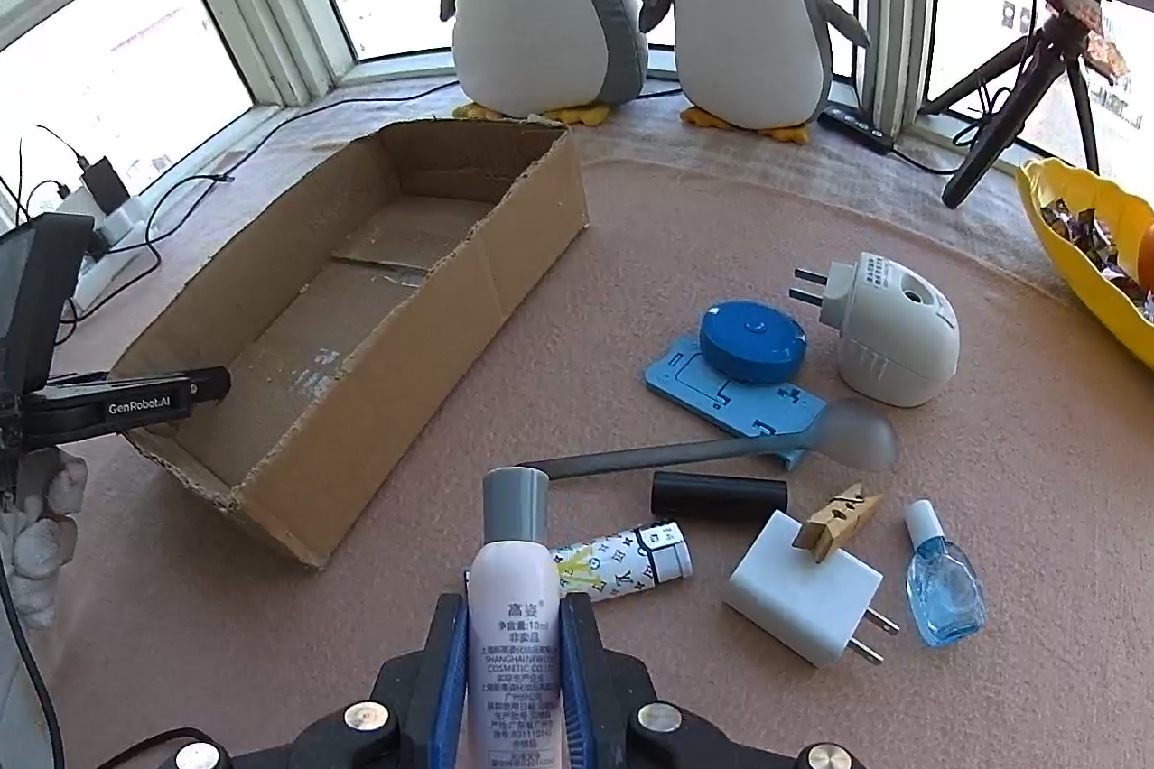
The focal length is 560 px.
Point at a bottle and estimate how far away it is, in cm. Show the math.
Position in the image: (516, 721)
Edge pixels: (469, 632), (557, 632)
Span in the image = 557 - 469 = 88 px
True span ≈ 1.7 cm
Depth = focal length × true span / span in the image = 560 × 1.7 / 88 = 10.8 cm
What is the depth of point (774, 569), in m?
0.166
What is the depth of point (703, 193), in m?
0.313
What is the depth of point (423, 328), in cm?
22.1
